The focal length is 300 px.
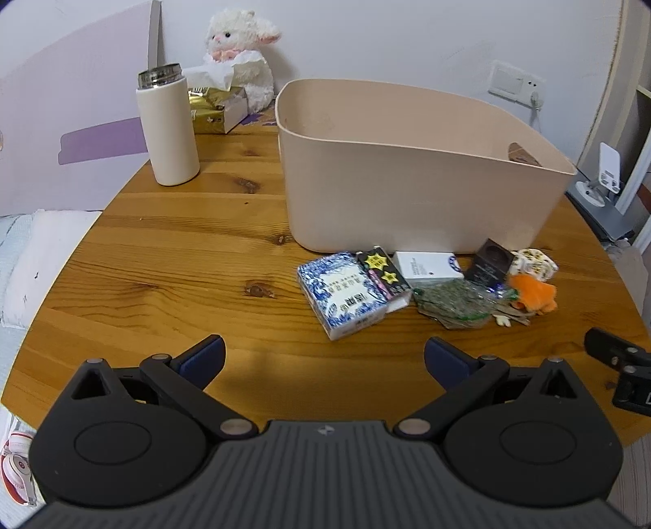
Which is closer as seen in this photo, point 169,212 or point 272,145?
point 169,212

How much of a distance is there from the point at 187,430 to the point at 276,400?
139 millimetres

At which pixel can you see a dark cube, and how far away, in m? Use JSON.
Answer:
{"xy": [490, 261], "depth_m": 0.223}

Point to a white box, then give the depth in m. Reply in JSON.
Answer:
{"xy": [427, 265], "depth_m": 0.256}

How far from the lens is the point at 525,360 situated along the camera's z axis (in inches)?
8.09

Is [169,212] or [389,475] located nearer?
[389,475]

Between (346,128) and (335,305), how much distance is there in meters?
0.26

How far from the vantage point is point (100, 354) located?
0.19m

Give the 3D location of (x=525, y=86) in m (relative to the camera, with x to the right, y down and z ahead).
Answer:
(0.494, -0.439, 0.532)

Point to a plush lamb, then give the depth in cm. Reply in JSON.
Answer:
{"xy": [240, 61], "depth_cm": 44.4}

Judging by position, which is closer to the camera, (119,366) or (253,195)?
(119,366)

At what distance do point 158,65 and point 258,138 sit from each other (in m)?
0.42

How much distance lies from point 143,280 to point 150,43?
1.898 feet

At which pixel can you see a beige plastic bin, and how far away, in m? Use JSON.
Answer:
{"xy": [407, 183], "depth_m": 0.209}

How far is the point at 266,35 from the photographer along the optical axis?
0.45 meters

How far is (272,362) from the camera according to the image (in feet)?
0.66

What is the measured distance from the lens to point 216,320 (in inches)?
8.74

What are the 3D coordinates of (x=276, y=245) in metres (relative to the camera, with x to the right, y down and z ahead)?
(-0.046, -0.017, 0.282)

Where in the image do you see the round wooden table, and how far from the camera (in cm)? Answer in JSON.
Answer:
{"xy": [183, 252], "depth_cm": 26.9}

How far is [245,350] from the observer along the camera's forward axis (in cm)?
20.6

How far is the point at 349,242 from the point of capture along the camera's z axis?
0.26 meters

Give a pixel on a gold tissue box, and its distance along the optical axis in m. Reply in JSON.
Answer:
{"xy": [218, 108], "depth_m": 0.429}

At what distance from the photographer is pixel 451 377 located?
107 millimetres
